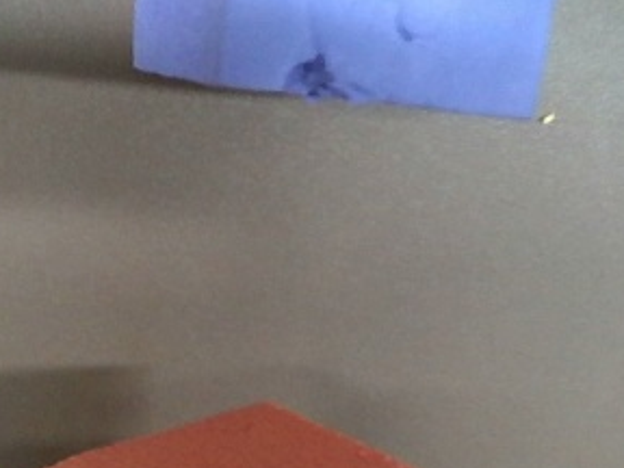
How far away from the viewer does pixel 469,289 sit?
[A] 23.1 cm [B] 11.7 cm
A

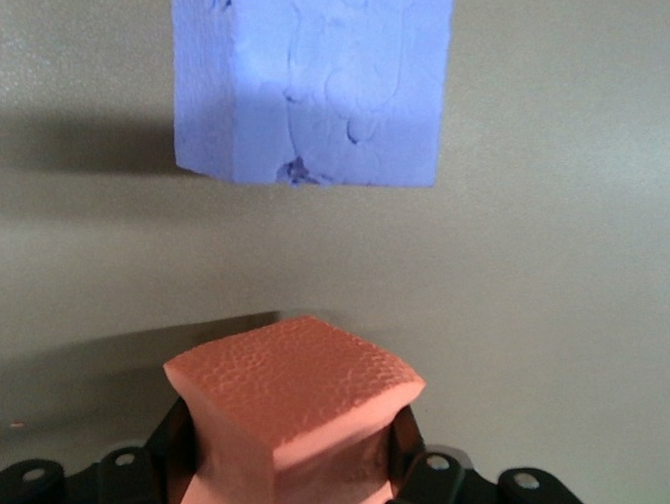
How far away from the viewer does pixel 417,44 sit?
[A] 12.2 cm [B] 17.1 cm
A

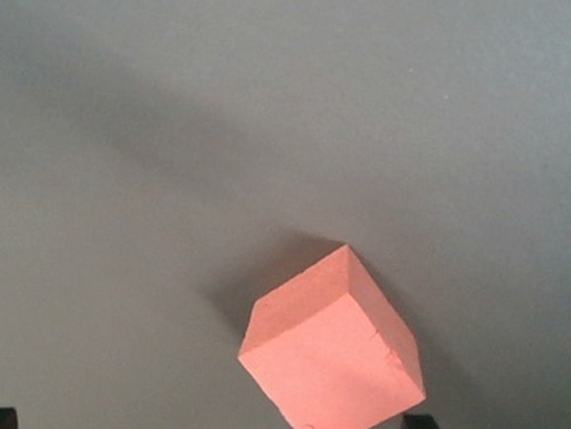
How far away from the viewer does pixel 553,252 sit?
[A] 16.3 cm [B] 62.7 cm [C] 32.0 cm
C

